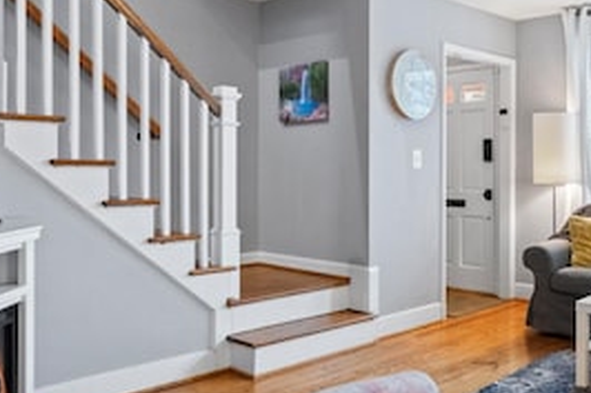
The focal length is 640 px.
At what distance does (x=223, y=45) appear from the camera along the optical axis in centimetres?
516

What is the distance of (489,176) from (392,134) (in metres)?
1.50

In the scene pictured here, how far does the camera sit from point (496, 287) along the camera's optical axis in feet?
17.9

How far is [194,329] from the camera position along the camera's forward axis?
3.75 metres

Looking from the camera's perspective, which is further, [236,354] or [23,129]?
[236,354]

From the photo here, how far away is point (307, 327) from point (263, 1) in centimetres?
271

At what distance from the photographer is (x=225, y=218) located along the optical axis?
12.7 feet

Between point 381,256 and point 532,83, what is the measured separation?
2.18 metres

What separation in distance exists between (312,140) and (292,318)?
4.46ft

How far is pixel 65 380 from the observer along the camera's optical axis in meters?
3.34

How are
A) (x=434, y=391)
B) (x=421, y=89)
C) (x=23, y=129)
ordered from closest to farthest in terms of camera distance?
1. (x=434, y=391)
2. (x=23, y=129)
3. (x=421, y=89)

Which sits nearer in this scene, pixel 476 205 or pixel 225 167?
pixel 225 167

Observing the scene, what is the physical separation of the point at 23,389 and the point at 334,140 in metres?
2.52

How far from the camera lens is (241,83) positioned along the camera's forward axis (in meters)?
5.25

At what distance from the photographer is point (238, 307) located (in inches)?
154

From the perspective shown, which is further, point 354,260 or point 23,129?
point 354,260

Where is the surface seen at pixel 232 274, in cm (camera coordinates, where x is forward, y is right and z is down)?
(387, -33, 45)

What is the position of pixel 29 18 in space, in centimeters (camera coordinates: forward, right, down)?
(394, -142, -100)

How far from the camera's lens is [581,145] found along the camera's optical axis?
4.83 meters

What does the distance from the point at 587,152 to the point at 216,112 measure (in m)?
2.89

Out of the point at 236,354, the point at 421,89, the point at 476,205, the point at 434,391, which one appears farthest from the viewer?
the point at 476,205

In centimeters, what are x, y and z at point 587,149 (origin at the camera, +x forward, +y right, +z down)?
(476, 233, -37)

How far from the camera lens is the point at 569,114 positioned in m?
4.74
